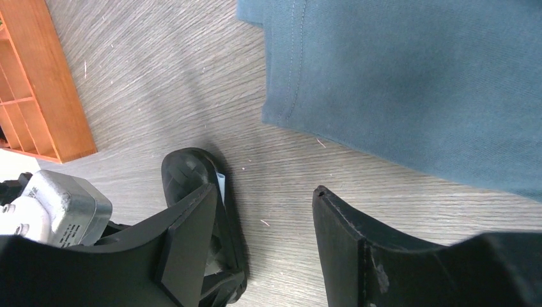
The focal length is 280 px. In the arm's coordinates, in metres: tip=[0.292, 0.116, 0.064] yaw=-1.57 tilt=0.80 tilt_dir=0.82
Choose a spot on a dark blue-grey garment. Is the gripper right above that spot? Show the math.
Dark blue-grey garment: at (405, 78)
Where the gripper would land: (310, 160)
Error right in the picture ~ 0.053 m
Error up in the picture ~ 0.059 m
Picture right, in the arm's axes = (cos(yaw), sin(yaw)) = (cos(-1.57), sin(-1.57)) = (0.001, -1.000)
Picture up, in the arm's axes = (-sin(yaw), cos(yaw)) = (1.000, 0.001)
Move = error right * picture right + error up * picture up = 0.053 * (0.001, -1.000) + 0.059 * (1.000, 0.001) = (0.059, -0.053) m
Target = tip + move = (0.292, 0.116) + (0.059, -0.053) = (0.351, 0.063) m
Length of the move = sqrt(0.059**2 + (-0.053)**2) = 0.079 m
Lined up (within 0.02 m)? 0.079 >= 0.02, so no
